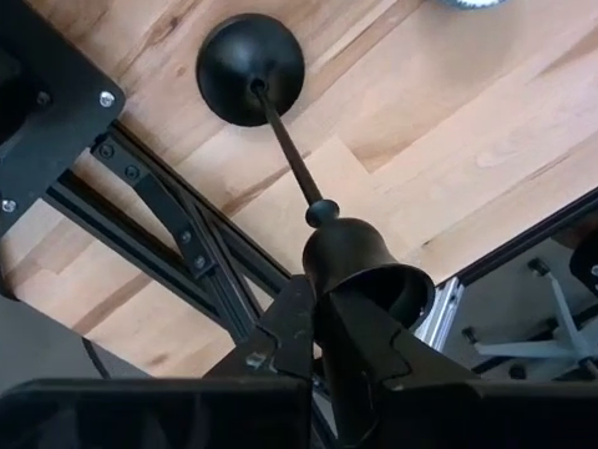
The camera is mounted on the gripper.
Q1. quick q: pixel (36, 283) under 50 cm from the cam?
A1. yes

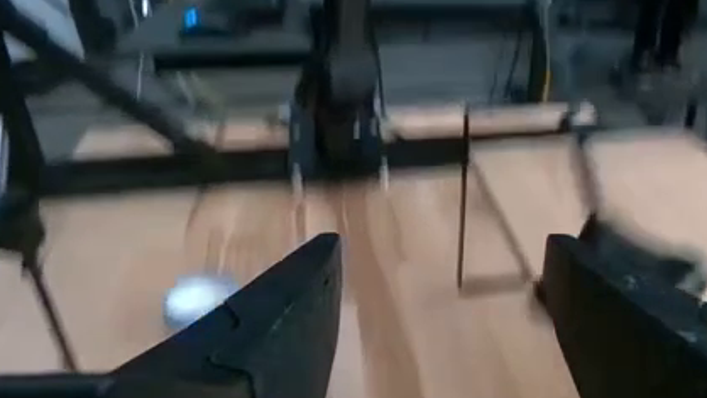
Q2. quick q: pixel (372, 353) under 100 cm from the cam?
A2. yes

